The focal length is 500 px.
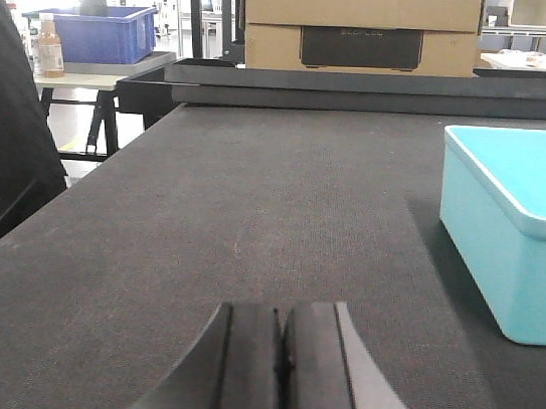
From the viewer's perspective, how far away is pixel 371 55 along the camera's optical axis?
100.4cm

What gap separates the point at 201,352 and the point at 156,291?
12.86 inches

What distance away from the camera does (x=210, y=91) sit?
103.4 cm

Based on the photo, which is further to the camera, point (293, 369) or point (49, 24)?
point (49, 24)

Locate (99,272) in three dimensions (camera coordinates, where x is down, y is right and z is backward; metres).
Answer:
(0.058, -0.149, -0.429)

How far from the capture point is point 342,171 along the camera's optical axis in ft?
2.235

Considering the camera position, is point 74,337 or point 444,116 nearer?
point 74,337

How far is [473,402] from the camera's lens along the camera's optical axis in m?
0.298

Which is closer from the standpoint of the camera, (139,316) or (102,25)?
(139,316)

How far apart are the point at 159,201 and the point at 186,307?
220 millimetres

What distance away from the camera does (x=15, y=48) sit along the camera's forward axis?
2.986 feet

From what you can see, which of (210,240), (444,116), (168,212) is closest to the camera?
(210,240)

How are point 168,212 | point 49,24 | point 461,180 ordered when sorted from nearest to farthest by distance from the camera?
point 461,180, point 168,212, point 49,24

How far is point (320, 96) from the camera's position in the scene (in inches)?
40.23

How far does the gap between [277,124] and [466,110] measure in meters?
0.395

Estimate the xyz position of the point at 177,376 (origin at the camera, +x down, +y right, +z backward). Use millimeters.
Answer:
(28, -16, -83)

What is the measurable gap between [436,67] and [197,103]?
0.496 meters

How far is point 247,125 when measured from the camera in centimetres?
90.4

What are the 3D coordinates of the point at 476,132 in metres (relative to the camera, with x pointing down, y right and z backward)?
(-0.075, 0.209, -0.515)

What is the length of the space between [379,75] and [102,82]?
870 millimetres

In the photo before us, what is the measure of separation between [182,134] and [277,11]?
0.335m

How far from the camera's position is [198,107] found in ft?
3.447

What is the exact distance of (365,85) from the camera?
100.3cm
